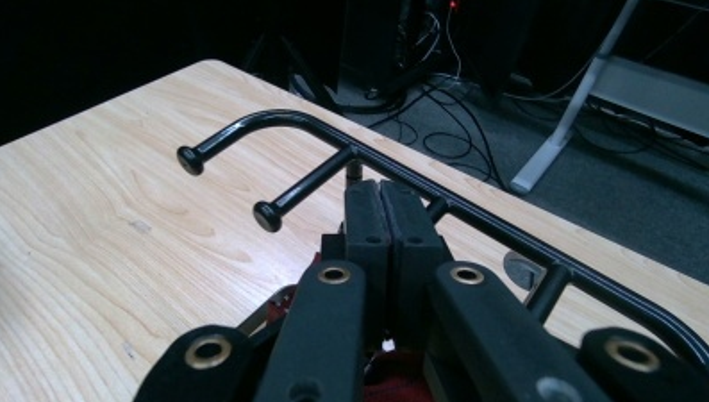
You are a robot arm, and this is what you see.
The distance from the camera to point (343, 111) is 162 centimeters.
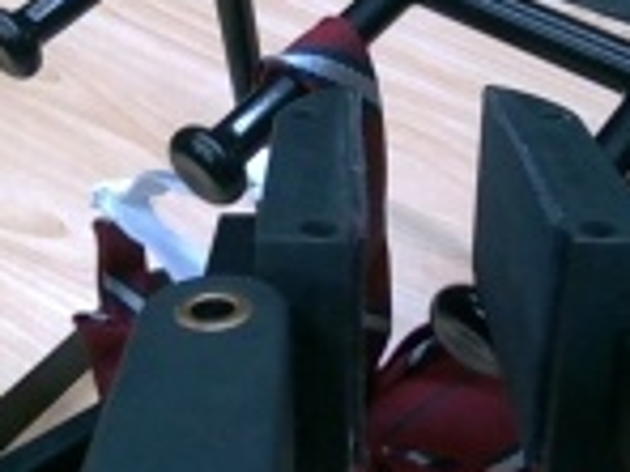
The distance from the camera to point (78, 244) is 36 centimeters.
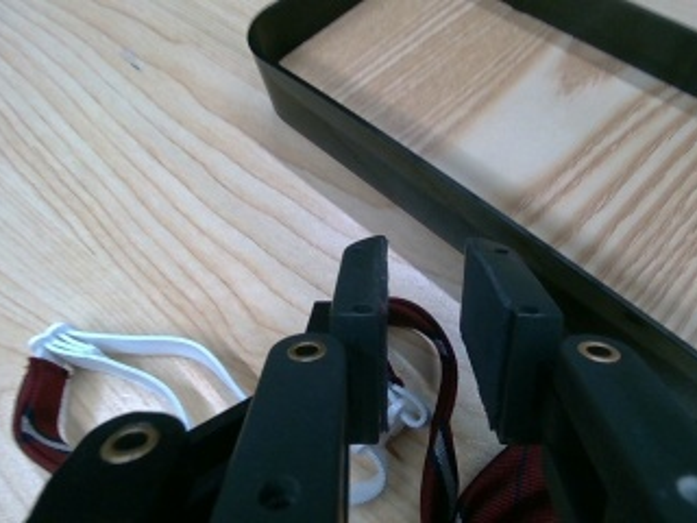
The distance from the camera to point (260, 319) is 15 centimeters.
